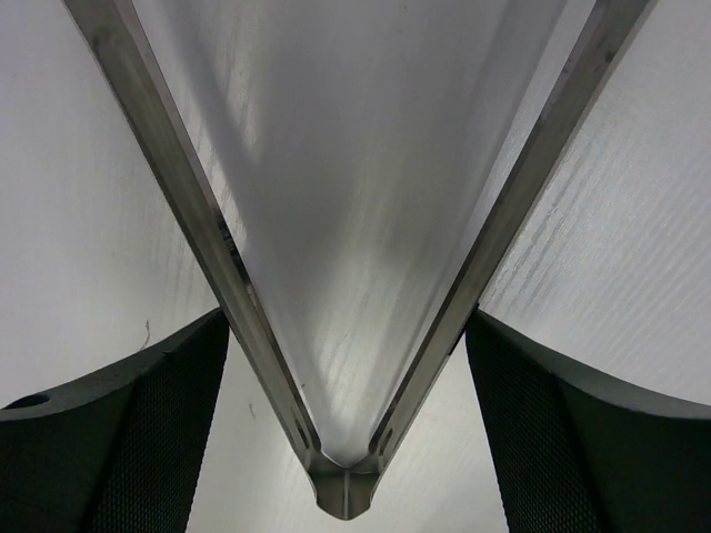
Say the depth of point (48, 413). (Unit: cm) 6.6
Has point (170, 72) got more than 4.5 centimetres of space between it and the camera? yes
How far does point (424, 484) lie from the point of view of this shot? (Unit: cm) 20.4
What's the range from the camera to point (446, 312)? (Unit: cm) 14.7
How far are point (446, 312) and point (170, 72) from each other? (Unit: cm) 10.8
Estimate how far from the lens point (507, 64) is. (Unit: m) 0.107
